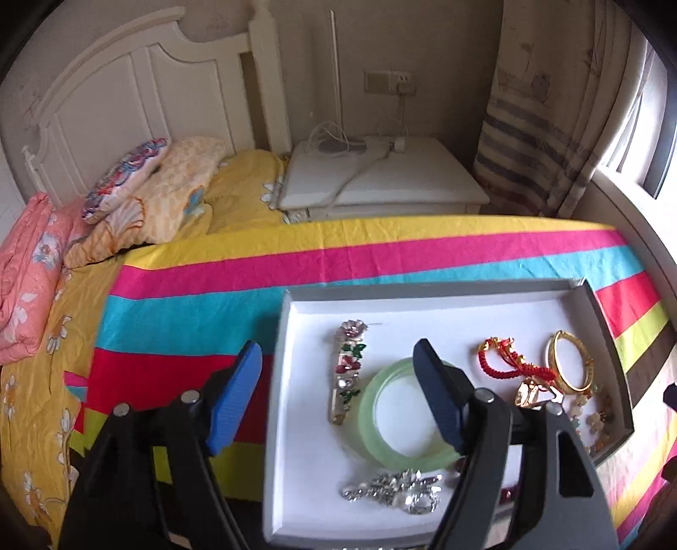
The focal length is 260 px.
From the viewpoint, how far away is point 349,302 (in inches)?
7.65

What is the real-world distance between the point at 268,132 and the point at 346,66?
341mm

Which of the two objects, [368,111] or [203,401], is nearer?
[203,401]

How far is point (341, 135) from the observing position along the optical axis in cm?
73.8

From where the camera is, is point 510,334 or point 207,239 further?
point 207,239

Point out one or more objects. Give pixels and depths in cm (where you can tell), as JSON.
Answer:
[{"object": "green jade bangle", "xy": [402, 417]}, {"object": "silver brooch", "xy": [394, 491], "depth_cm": 10.7}, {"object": "curtain", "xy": [546, 127]}, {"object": "gold bangle", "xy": [571, 362]}, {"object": "flower hair clip", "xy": [348, 368], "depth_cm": 16.7}, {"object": "pink quilt", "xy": [26, 271]}]

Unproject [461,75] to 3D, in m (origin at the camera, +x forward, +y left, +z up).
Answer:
(0.616, -0.429, 0.704)

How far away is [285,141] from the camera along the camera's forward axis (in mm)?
783

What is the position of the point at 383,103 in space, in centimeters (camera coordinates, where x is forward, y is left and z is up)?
(72.8, -15.7, 59.2)

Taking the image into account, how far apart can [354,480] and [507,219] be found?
1.076 ft

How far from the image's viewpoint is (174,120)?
2.153 feet

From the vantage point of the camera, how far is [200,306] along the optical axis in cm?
21.8

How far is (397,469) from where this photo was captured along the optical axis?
116 mm

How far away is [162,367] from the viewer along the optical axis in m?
0.179

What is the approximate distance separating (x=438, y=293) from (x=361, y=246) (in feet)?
0.312

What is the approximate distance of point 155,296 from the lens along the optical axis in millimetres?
227

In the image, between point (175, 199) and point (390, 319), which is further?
point (175, 199)

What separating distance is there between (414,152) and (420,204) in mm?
258
